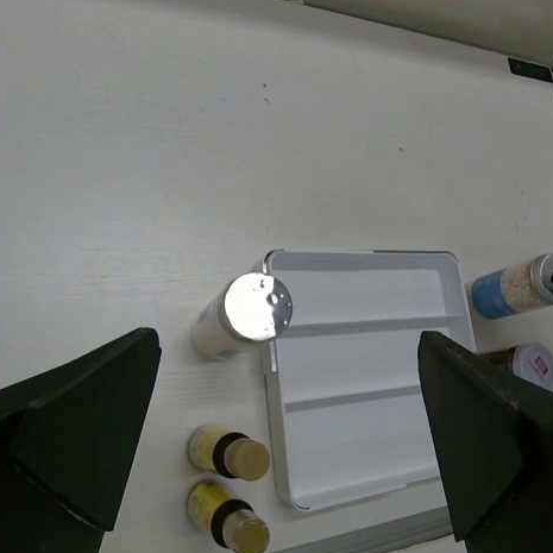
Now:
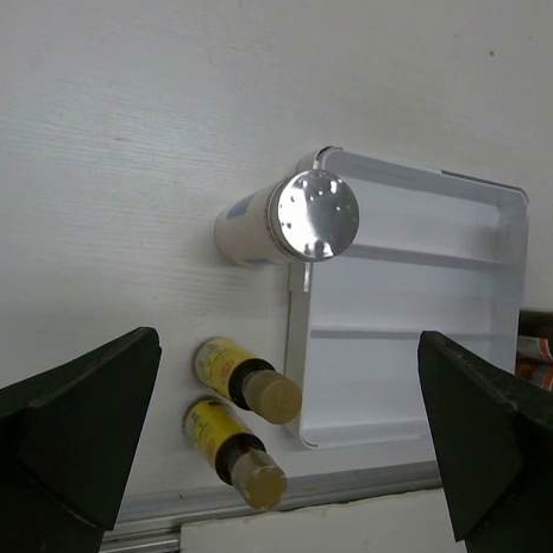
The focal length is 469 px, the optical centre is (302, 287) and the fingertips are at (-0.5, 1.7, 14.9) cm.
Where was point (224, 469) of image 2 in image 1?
[219, 534]
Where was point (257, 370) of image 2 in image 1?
[234, 440]
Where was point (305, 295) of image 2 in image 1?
[274, 374]
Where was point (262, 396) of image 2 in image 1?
[235, 458]
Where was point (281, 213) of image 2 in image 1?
[227, 310]
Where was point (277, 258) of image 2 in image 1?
[239, 347]
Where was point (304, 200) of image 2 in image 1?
[244, 297]
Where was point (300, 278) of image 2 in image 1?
[268, 361]
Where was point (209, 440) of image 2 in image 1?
[206, 512]
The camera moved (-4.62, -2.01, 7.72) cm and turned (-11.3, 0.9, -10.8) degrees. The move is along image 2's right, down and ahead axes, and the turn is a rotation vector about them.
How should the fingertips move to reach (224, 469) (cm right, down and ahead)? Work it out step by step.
Match in image 1: (219, 534)
Lens distortion: small
Corrected for the turn = (219, 534) rotated by (11.3, -0.9, 10.8) degrees = (184, 408)
Disparity in y = 408 - 469 = -61 px
Pixels from centre = 408 - 287 = 121 px
Depth = (focal length * move down - pixels from centre * move ahead) / disparity = (469 * (-2.01) - 121 * 7.72) / (-61) = (-942.69 - 934.12) / (-61) = -1876.81 / (-61) = 30.8 cm
Right of the camera = (x - centre x) * depth / focal length = (224 - 302) * 30.8 / 469 = -5.1 cm
Down from the camera = (y - centre y) * depth / focal length = (469 - 287) * 30.8 / 469 = 12.0 cm
From the fingertips = (right, down, depth) - fingertips = (-5.1, 12.0, 30.8) - (-0.5, 1.7, 14.9) = (-4.6, 10.3, 15.9) cm
Between the fingers? no
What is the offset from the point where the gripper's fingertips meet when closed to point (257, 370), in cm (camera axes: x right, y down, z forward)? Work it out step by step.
Match in image 1: (234, 440)
Lens distortion: small
Corrected for the turn = (234, 440) rotated by (11.3, -0.9, 10.8) degrees = (211, 328)
Disparity in x = 211 - 257 = -46 px
Pixels from centre = 211 - 302 = -91 px
Depth = (focal length * move right - pixels from centre * move ahead) / disparity = (469 * (-4.62) - (-91) * 7.72) / (-46) = (-2166.78 - (-702.52)) / (-46) = -1464.26 / (-46) = 31.8 cm
Right of the camera = (x - centre x) * depth / focal length = (257 - 302) * 31.8 / 469 = -3.1 cm
Down from the camera = (y - centre y) * depth / focal length = (370 - 287) * 31.8 / 469 = 5.6 cm
From the fingertips = (right, down, depth) - fingertips = (-3.1, 5.6, 31.8) - (-0.5, 1.7, 14.9) = (-2.6, 3.9, 16.9) cm
Between the fingers? no
